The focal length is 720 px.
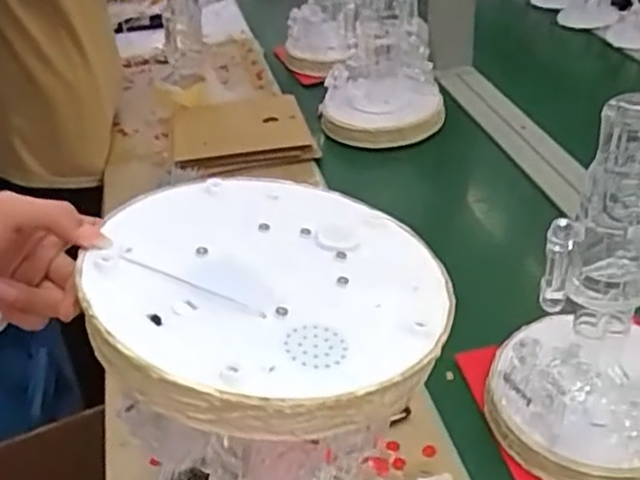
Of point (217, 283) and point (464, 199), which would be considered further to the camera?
point (464, 199)

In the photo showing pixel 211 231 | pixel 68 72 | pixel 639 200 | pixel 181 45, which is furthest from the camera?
pixel 181 45

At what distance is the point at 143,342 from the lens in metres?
0.358

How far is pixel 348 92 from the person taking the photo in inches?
51.76

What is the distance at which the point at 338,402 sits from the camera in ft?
1.131

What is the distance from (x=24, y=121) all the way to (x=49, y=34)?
14.5 centimetres

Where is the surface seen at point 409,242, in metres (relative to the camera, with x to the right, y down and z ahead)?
(0.059, 0.002, 0.472)

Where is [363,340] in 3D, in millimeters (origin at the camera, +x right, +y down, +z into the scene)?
(23, 54, 383)

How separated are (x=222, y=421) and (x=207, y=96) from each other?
43.15 inches

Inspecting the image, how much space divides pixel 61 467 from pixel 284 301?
43.63 inches

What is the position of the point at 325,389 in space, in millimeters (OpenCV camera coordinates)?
(3, 73, 348)

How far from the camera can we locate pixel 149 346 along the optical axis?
1.166 ft

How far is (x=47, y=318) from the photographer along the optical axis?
0.440 metres

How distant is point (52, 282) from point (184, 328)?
0.127 meters

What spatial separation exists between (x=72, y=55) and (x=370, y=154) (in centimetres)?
50.3

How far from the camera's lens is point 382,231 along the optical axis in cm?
48.0

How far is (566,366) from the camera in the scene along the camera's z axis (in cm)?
62.3

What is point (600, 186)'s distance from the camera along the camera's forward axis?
57.0 cm

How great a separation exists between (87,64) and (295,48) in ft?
1.624

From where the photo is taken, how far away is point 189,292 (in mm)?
395

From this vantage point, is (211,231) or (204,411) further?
(211,231)

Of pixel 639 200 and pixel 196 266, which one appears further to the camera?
pixel 639 200

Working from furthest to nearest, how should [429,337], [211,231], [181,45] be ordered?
[181,45]
[211,231]
[429,337]
